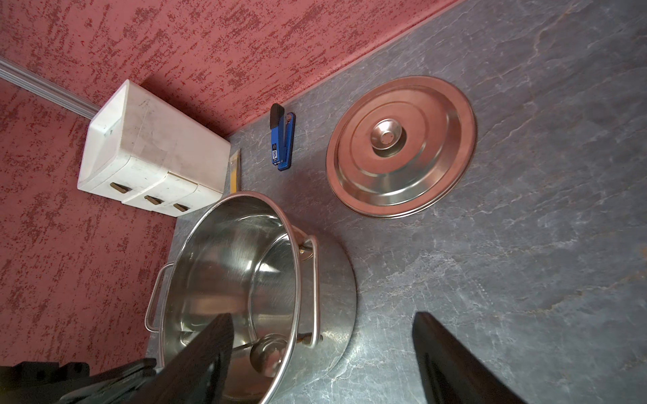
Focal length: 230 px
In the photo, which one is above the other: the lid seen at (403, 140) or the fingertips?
the lid seen at (403, 140)

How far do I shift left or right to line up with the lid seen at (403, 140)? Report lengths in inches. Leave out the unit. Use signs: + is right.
5.4

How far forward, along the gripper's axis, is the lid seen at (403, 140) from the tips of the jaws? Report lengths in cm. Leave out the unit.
32.1

